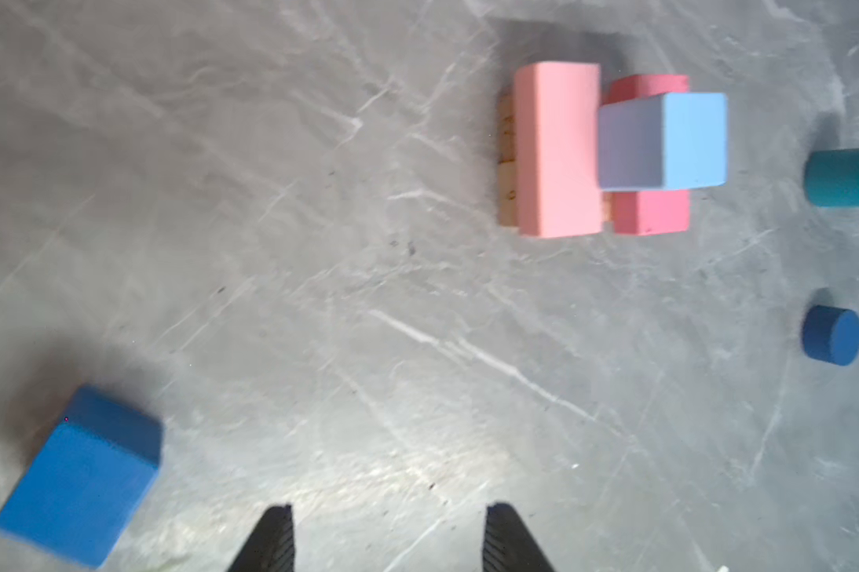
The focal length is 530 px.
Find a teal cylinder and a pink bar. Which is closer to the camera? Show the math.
Teal cylinder: at (851, 176), depth ≈ 27.6 cm
Pink bar: at (558, 92), depth ≈ 19.4 cm
Compare the depths: 19.4 < 27.6
Answer: pink bar
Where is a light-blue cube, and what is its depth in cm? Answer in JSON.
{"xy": [663, 137], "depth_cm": 17.6}
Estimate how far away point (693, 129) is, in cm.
18.0
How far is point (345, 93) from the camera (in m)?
0.194
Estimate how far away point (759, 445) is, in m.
0.295
